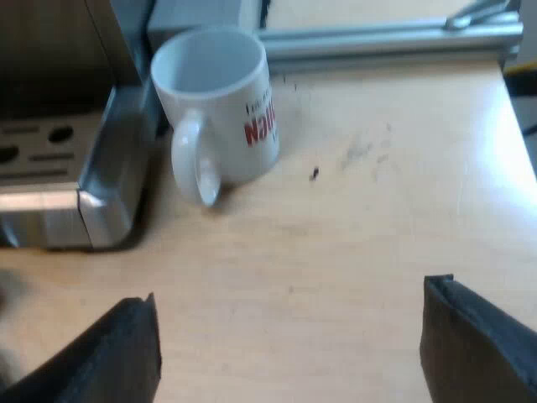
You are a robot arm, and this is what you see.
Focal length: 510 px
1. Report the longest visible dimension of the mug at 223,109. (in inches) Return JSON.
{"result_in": 4.6}
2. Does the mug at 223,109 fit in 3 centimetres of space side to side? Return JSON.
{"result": false}
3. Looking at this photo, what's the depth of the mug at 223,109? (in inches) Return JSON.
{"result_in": 13.5}
